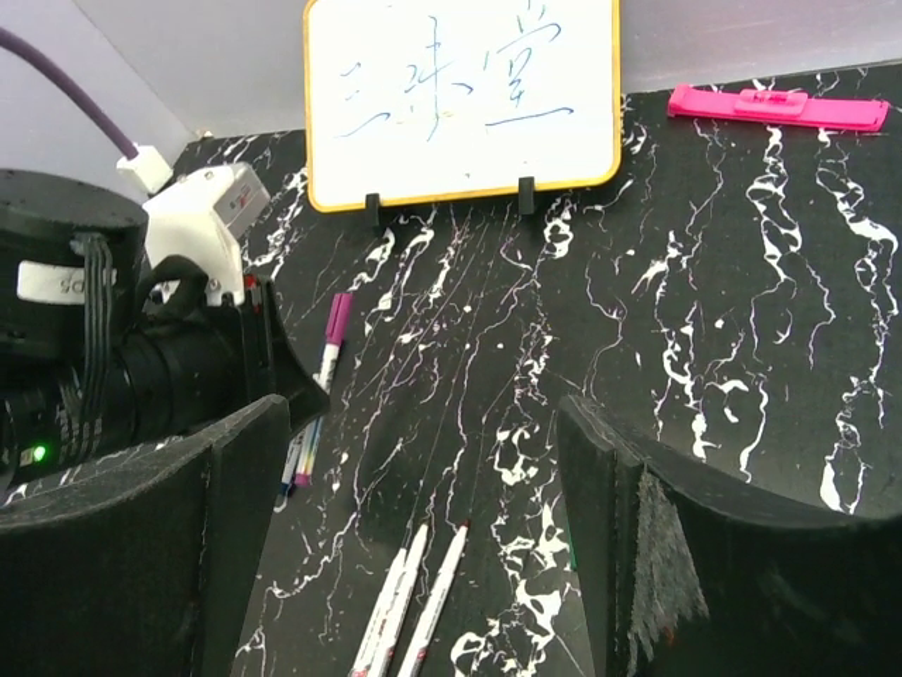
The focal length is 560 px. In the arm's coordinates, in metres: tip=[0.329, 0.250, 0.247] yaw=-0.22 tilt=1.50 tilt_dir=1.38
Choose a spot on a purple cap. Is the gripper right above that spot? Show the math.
Purple cap: at (340, 313)
Where the gripper would land: (572, 578)
Gap right in the image ≈ -0.164 m
Gap up in the image ≈ 0.227 m
Image right, in the arm's axes = (cos(yaw), sin(yaw)) = (cos(-0.22), sin(-0.22)) = (0.976, -0.218)
Image up, in the arm's axes = (-sin(yaw), cos(yaw)) = (0.218, 0.976)
Move = gap right × image right + gap up × image up = -0.164 × (0.976, -0.218) + 0.227 × (0.218, 0.976) = (-0.111, 0.257) m
Goal = tip + move = (0.329, 0.250) + (-0.111, 0.257) = (0.218, 0.507) m
Length of the move = √((-0.111)² + 0.257²) = 0.280 m
Lined up (within 0.02 m)? 0.280 ≥ 0.02, so no
